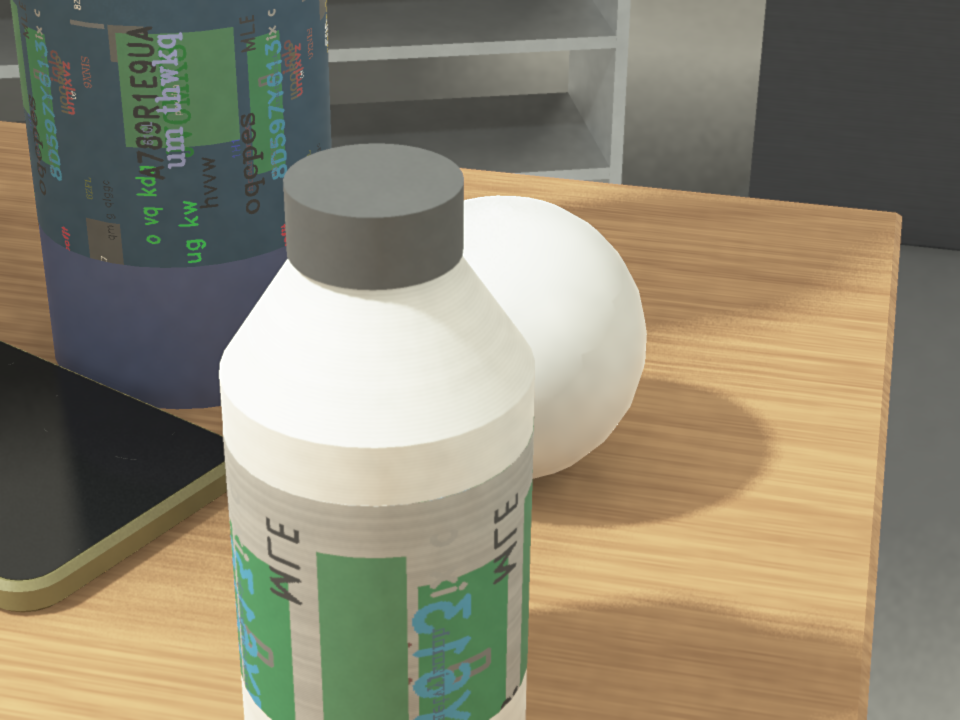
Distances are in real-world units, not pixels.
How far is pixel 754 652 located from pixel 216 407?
15.6 cm

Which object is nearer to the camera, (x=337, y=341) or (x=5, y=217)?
(x=337, y=341)

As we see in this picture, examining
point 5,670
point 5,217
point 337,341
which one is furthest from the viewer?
point 5,217

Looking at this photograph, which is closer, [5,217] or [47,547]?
[47,547]

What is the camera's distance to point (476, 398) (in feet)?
0.984

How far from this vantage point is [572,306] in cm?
39.2

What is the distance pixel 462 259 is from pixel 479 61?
7.161ft

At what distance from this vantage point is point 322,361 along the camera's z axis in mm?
296

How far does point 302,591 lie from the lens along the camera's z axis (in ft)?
1.022

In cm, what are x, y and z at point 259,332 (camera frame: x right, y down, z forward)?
(-3.7, -0.5, 30.5)

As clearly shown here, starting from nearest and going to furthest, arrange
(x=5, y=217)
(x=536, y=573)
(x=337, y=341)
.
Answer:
1. (x=337, y=341)
2. (x=536, y=573)
3. (x=5, y=217)

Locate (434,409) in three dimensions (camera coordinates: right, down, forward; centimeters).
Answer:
(-0.7, 0.8, 29.6)

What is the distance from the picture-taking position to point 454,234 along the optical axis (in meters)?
0.298

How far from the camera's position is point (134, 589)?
0.391m

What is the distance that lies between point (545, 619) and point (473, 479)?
0.089 meters

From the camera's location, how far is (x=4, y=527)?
39.7cm

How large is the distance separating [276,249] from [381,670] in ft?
0.513

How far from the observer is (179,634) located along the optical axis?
14.89 inches

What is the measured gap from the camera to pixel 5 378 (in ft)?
1.485

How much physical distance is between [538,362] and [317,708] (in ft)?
0.325

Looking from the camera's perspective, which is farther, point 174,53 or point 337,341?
point 174,53

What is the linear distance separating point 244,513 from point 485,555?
4.3cm

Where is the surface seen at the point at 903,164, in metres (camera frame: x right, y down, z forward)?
(0.451, -0.208, 1.926)
